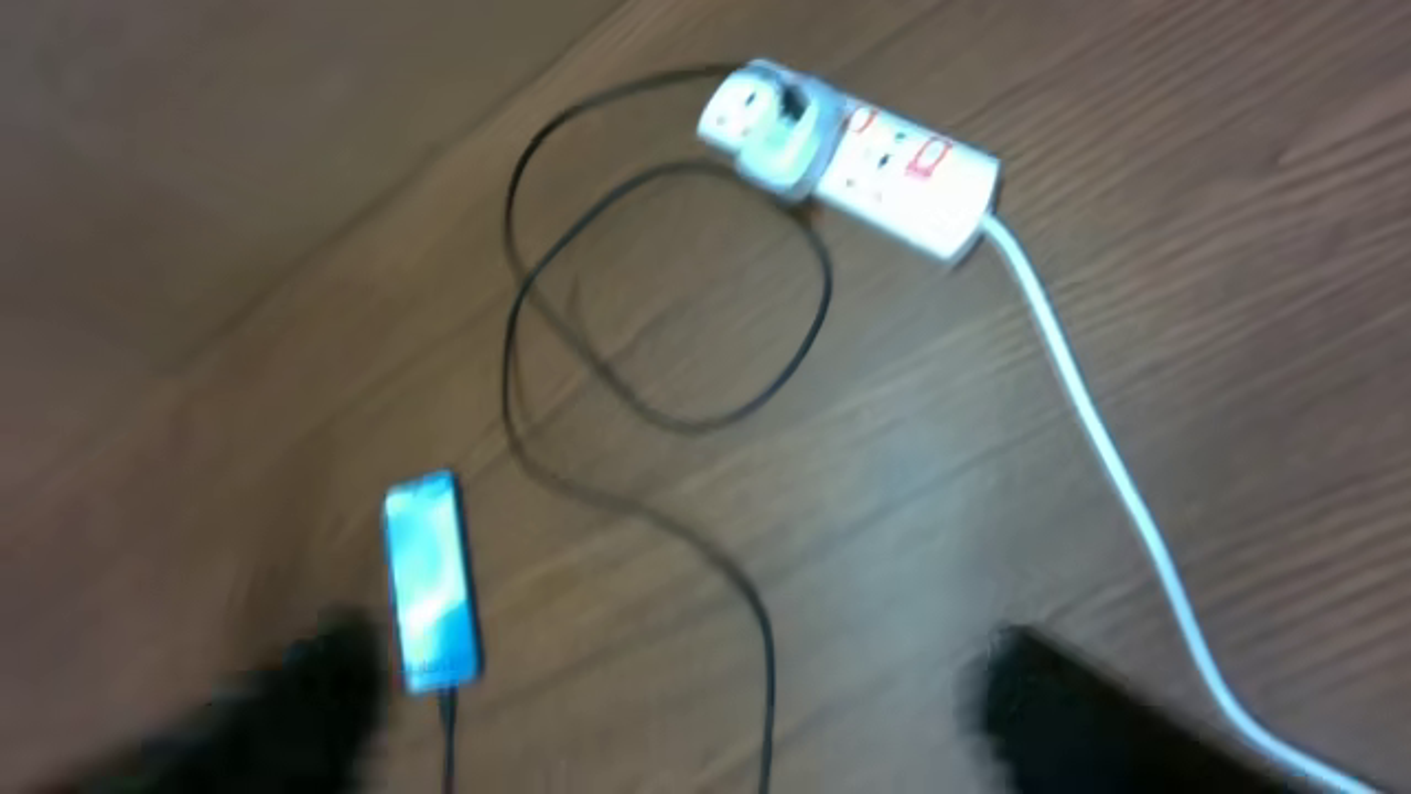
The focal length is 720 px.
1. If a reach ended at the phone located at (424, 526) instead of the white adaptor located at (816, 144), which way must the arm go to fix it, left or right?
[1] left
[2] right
2
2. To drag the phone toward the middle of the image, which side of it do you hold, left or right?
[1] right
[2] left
1
